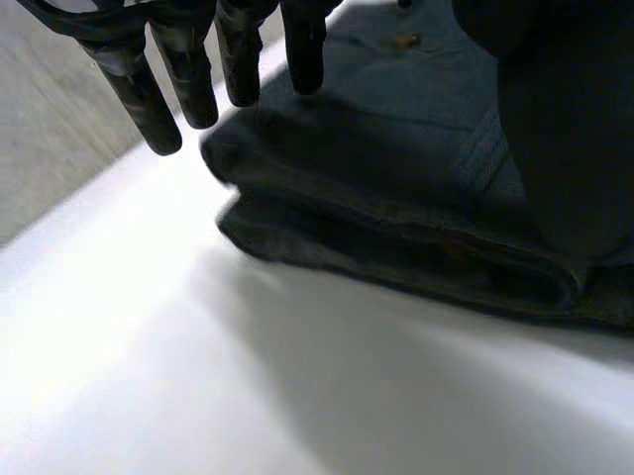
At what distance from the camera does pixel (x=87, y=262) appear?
Pixel (x=87, y=262) sits about 32.8 cm away.

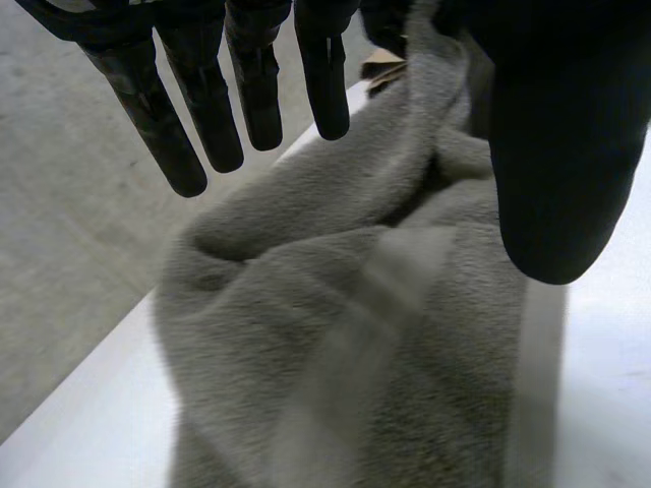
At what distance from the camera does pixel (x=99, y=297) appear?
Pixel (x=99, y=297) sits about 62.4 cm away.

